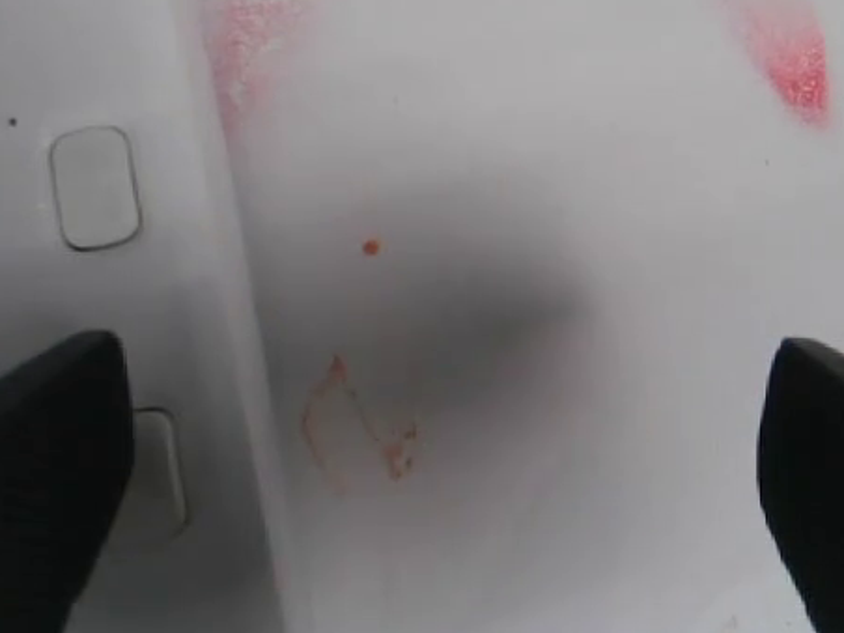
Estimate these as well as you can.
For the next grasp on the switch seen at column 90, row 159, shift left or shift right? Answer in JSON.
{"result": "left"}

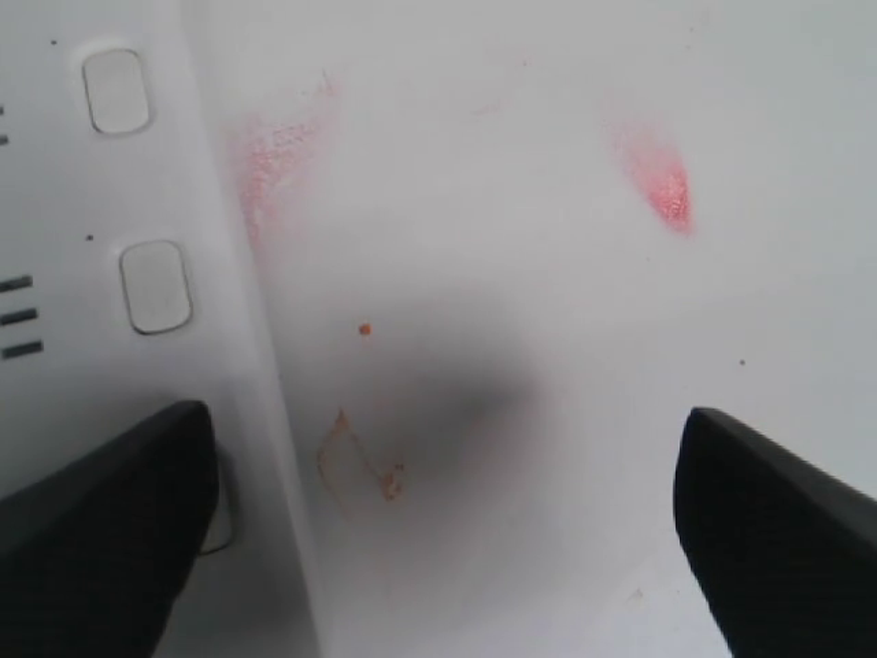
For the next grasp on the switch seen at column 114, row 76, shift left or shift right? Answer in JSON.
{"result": "left"}

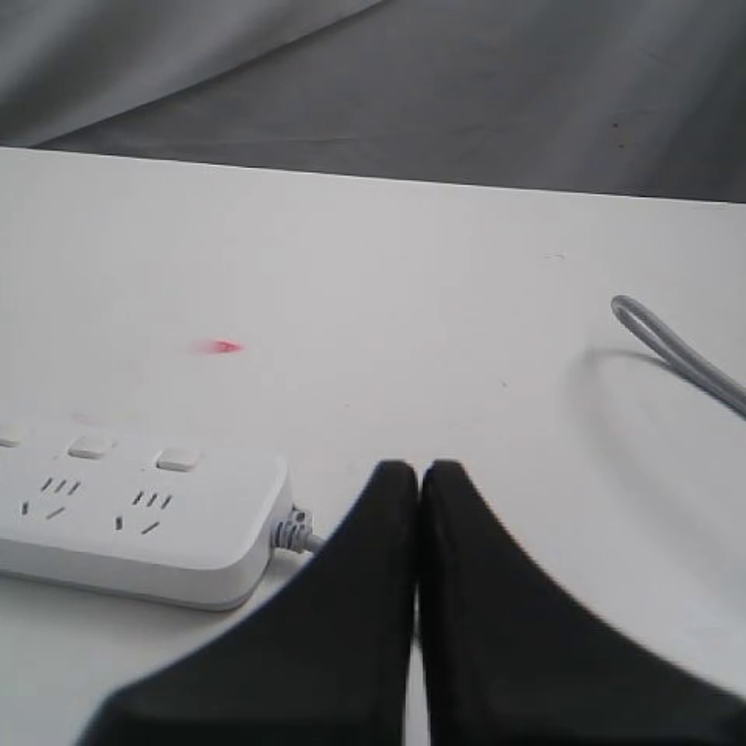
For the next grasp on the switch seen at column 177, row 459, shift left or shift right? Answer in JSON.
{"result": "left"}

